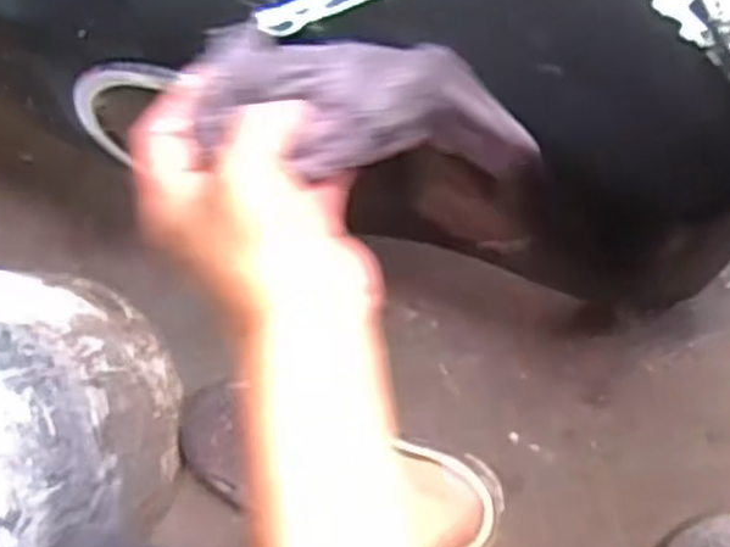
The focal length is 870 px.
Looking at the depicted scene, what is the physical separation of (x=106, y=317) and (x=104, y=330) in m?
0.022

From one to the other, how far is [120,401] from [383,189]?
25.6 centimetres

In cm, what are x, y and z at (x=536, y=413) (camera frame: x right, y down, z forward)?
(14.1, 11.5, 70.7)

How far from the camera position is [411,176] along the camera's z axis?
2.242 feet

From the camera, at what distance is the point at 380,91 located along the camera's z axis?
40.9 cm

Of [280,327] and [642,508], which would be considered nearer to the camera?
[280,327]

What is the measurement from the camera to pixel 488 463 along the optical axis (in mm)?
698

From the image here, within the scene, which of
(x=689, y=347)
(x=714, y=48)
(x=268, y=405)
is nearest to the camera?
(x=268, y=405)

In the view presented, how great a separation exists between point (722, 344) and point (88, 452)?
48.5 centimetres

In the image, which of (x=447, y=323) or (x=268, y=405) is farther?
(x=447, y=323)

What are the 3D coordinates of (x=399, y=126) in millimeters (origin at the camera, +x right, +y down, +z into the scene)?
(16, -70, 414)

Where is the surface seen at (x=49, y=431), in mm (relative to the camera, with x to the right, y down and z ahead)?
(-195, 98, 545)

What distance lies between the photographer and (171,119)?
40.6cm

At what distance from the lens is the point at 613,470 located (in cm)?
69.4

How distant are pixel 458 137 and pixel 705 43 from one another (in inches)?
6.18

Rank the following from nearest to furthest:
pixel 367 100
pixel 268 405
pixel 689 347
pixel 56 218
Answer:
pixel 268 405 < pixel 367 100 < pixel 689 347 < pixel 56 218

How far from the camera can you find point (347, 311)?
36.6 cm

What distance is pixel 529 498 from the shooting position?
69.8 cm

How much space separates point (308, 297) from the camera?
359 millimetres

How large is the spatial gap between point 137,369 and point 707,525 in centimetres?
46.3

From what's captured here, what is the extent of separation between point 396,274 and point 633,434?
0.232 metres

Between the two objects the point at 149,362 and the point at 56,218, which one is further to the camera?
the point at 56,218

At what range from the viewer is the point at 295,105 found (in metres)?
0.397
